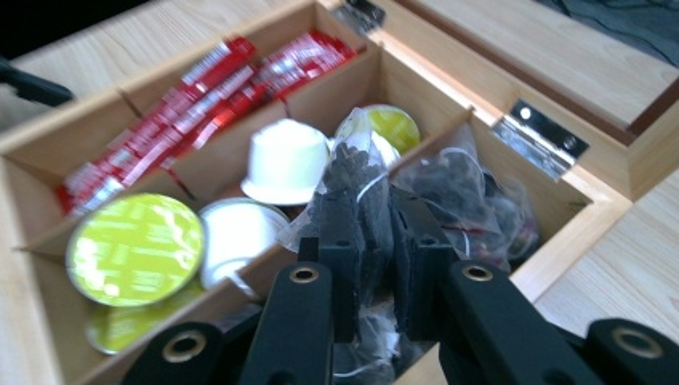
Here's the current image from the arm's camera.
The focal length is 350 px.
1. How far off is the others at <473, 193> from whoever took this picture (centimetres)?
16.1 cm
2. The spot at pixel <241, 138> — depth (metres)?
0.184 m
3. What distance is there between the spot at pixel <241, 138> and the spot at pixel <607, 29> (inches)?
63.5 in
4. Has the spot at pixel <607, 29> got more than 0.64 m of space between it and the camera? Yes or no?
yes
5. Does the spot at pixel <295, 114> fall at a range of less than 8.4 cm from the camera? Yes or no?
no
